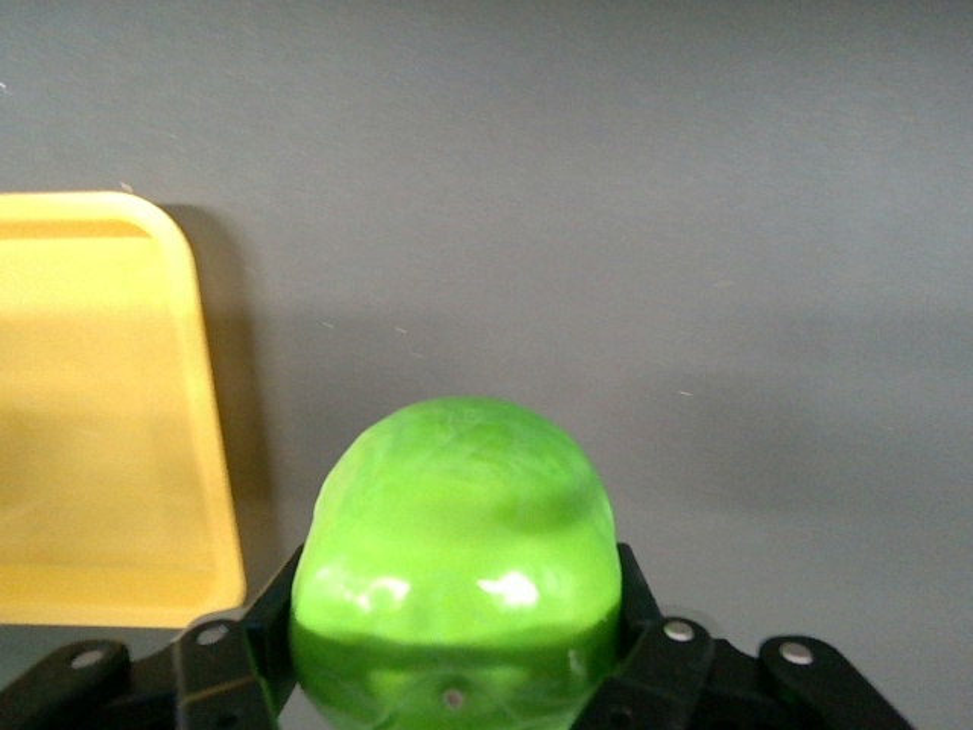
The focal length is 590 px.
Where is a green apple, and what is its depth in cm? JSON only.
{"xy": [458, 584], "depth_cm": 11.6}
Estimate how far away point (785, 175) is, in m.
0.302
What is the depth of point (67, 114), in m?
0.317
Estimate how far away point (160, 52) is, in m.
0.305
